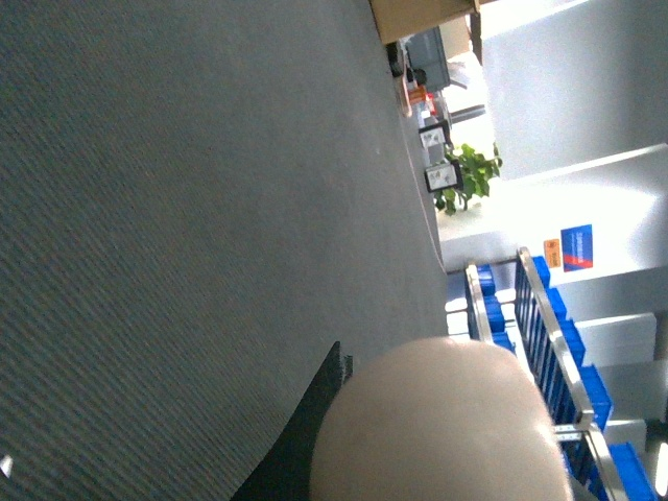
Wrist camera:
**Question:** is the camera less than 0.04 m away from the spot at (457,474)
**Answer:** No.

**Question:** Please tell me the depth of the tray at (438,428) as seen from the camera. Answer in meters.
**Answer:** That's 0.068 m.

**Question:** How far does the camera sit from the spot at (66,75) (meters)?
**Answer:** Close to 0.134 m.

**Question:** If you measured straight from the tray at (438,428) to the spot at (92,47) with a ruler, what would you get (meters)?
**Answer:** Somewhere around 0.167 m.

